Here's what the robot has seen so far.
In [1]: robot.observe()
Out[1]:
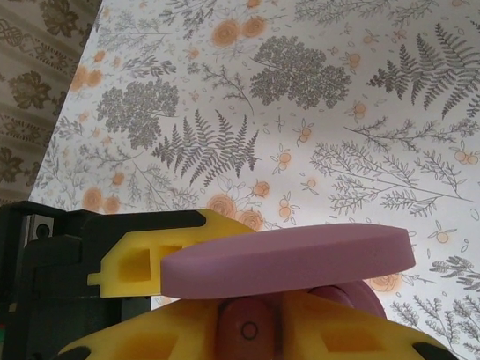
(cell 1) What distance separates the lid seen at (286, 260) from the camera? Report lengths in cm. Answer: 6.5 cm
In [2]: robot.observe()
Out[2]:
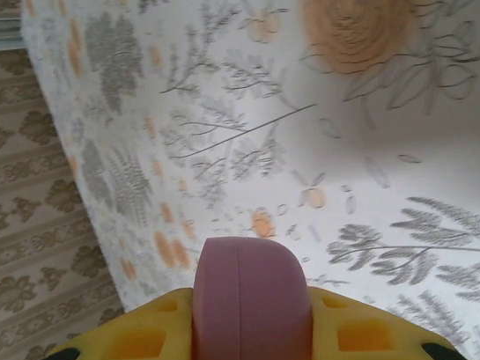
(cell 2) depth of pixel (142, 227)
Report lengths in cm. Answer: 38.4 cm
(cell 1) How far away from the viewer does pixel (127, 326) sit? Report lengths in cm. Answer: 7.3 cm
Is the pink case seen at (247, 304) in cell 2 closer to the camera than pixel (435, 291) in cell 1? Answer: yes
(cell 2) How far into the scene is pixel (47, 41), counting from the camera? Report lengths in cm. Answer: 46.6 cm
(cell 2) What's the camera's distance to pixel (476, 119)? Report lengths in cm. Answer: 9.3 cm
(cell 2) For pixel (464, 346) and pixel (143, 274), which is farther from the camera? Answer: pixel (143, 274)
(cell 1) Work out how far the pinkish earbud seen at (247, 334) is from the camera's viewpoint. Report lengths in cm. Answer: 8.5 cm
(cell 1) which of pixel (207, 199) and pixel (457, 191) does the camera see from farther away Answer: pixel (207, 199)
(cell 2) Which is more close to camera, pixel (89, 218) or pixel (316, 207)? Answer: pixel (316, 207)
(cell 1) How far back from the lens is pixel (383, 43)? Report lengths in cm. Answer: 36.4 cm
